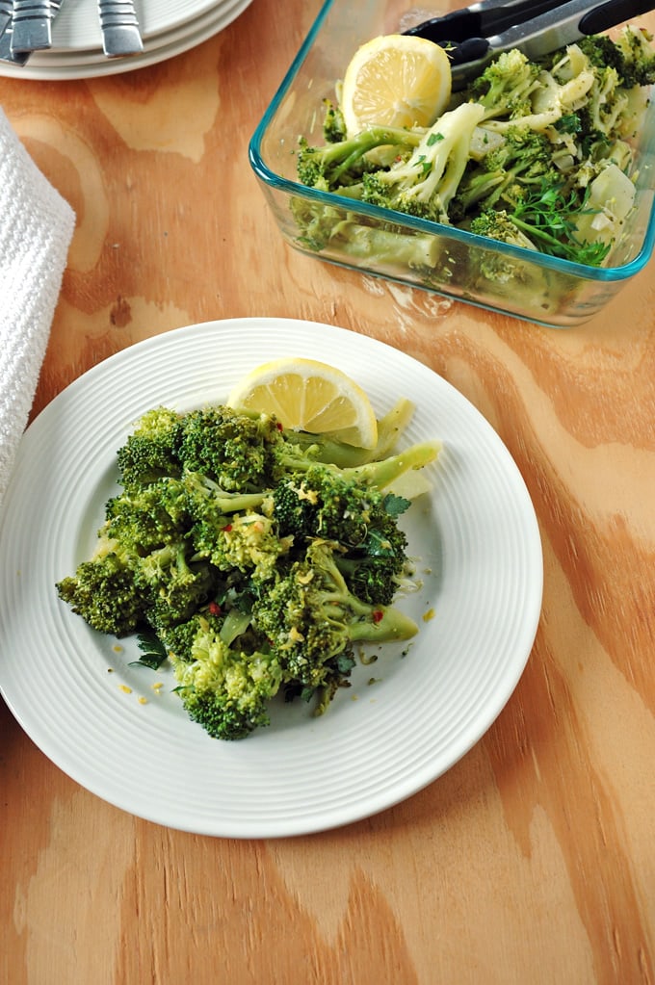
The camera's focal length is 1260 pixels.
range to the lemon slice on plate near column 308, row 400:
575mm
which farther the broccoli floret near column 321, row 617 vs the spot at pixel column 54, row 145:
the spot at pixel column 54, row 145
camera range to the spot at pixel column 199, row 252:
690mm
